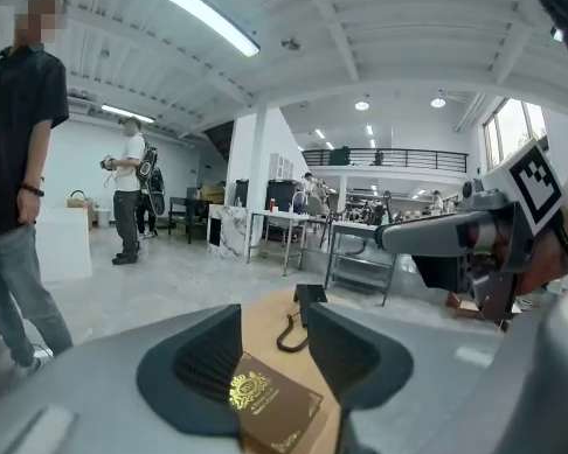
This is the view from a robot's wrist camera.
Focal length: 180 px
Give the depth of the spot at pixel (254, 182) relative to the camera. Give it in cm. 276.3 centimetres from the camera.
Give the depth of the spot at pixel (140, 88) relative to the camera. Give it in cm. Estimated at 214.1 centimetres.
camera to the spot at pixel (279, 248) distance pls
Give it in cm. 257.5 centimetres.
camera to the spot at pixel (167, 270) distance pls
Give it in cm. About 179.6 centimetres.
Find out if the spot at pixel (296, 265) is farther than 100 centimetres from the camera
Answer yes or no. yes
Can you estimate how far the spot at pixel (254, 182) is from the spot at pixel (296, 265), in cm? About 147.3 centimetres, straight-line.
